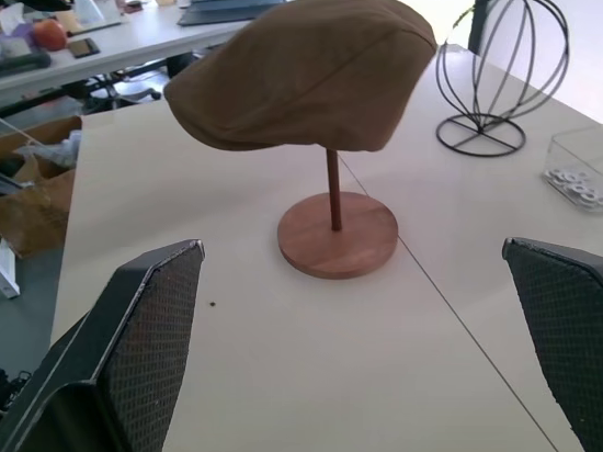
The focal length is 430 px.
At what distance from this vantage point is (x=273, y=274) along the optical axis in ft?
1.544

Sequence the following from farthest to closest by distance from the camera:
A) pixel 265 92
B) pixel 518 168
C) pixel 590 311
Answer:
pixel 518 168 > pixel 265 92 > pixel 590 311

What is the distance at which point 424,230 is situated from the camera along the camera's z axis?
0.506 meters

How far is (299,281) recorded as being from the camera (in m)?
0.461

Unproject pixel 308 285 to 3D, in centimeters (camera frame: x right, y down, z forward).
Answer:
(0.8, 6.3, 45.6)

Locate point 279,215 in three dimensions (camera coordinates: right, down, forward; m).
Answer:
(-0.028, -0.013, 0.548)

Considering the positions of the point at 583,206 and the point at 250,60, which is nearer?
the point at 250,60

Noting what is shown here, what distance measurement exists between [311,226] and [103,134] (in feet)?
1.583

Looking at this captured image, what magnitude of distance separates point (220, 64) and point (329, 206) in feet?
0.774

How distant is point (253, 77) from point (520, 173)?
1.331ft

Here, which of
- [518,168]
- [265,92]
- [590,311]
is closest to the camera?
[590,311]

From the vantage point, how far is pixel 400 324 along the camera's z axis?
0.411 meters

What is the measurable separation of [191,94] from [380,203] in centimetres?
27.3

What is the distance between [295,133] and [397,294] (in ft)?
0.654

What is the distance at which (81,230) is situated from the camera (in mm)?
558

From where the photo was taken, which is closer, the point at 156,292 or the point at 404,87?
the point at 156,292

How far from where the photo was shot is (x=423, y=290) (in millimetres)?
439

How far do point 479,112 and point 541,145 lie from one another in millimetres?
110

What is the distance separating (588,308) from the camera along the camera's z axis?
0.074 meters

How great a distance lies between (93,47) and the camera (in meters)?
1.264

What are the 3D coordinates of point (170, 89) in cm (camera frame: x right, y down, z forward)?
(-11.4, -11.9, 37.2)

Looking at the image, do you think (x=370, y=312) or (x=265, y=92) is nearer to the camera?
(x=265, y=92)

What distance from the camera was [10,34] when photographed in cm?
128.9
